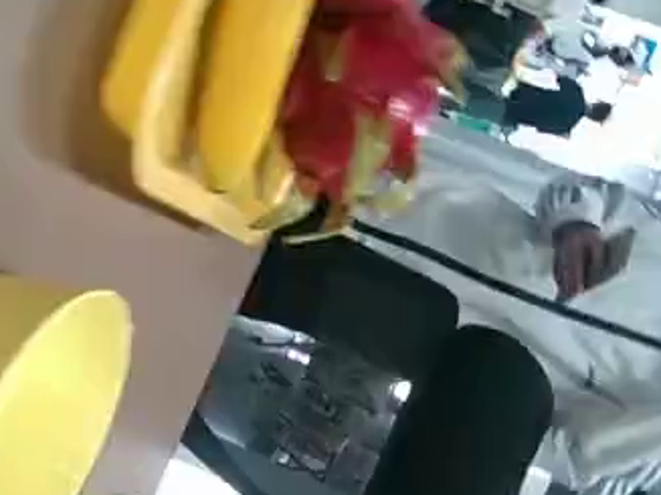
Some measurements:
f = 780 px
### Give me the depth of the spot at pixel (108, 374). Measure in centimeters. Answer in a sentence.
In camera coordinates, the spot at pixel (108, 374) has a depth of 30.8 cm.

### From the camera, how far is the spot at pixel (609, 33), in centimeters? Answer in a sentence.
The distance between the lens and the spot at pixel (609, 33) is 623.1 cm.

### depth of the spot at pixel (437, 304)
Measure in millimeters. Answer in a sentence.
The spot at pixel (437, 304) has a depth from the camera of 1251 mm.

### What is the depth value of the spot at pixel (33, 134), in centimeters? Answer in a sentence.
The spot at pixel (33, 134) appears at a camera distance of 27.3 cm.

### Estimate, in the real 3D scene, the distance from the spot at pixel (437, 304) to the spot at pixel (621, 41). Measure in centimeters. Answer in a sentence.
The direct distance between the spot at pixel (437, 304) and the spot at pixel (621, 41) works out to 558.8 cm.

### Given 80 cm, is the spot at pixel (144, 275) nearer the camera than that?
yes

